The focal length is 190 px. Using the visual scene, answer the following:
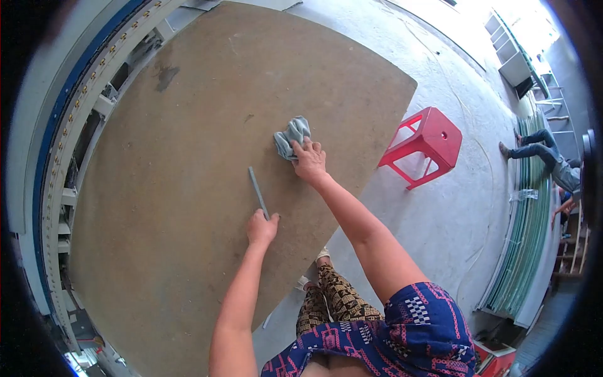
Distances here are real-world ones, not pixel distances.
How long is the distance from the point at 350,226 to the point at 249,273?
224mm

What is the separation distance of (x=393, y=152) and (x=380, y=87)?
18.36 inches

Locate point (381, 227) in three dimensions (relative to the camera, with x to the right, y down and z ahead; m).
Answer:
(0.134, 0.083, 0.302)

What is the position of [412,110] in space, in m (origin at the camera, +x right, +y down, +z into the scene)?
(0.888, -0.563, 1.315)

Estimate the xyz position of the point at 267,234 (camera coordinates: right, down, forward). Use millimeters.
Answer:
(-81, 127, 428)

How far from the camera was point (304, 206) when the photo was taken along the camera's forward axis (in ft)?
1.87

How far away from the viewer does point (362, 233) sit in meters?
0.33

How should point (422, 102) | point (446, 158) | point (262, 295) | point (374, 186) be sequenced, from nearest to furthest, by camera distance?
point (262, 295) → point (446, 158) → point (374, 186) → point (422, 102)

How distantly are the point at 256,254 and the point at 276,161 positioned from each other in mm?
293

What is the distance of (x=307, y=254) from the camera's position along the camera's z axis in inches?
21.19

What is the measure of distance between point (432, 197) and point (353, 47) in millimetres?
1168

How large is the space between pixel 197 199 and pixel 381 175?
1.07 meters

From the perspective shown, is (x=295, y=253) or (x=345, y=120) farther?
(x=345, y=120)

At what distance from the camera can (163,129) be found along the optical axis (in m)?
0.59

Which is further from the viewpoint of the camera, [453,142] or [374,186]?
[374,186]

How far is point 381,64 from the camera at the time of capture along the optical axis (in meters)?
0.66

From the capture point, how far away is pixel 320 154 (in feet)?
1.72

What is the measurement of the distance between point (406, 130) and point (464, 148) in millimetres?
786

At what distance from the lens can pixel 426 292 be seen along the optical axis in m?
0.17

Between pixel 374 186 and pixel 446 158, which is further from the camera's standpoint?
pixel 374 186

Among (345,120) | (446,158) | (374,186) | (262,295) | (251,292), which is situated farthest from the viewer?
(374,186)

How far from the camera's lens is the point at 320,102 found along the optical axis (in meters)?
0.61

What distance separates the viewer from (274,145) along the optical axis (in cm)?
58.5
